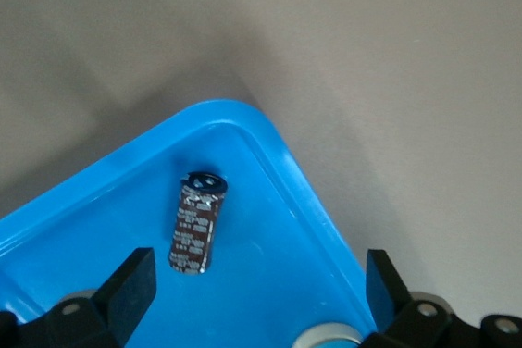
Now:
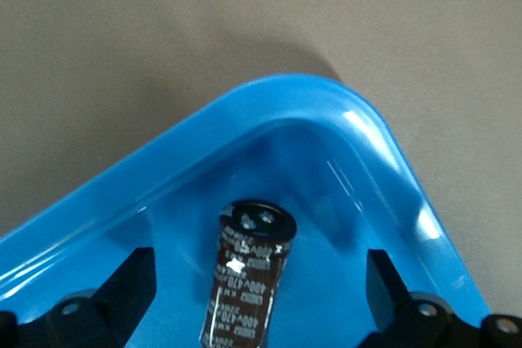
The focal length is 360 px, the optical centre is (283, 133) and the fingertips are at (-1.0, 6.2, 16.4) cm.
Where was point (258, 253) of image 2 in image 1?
[203, 200]
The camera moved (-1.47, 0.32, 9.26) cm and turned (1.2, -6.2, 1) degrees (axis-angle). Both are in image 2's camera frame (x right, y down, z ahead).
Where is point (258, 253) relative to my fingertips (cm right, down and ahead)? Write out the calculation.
Match in image 1: (203, 200)
Lens distortion: small
With the camera's turn undone = (203, 200) rotated by (-1.2, 6.2, -1) degrees = (244, 208)
Shift in y = 208 - 253 = -45 px
Pixels from centre = 208 - 133 = 75 px
Depth = (focal length * move down - pixels from centre * move ahead) / shift = (360 * 0.32 - 75 * 9.26) / (-45) = (115.2 - 694.5) / (-45) = -579.3 / (-45) = 12.9 cm
Right of the camera = (x - centre x) * depth / focal length = (258 - 283) * 12.9 / 360 = -0.9 cm
Down from the camera = (y - centre y) * depth / focal length = (253 - 133) * 12.9 / 360 = 4.3 cm
From the fingertips = (right, down, depth) - fingertips = (-0.9, 4.3, 12.9) - (-1.0, 6.2, 16.4) = (0.1, -1.9, -3.5) cm
Would closing now pinch that exact spot? no
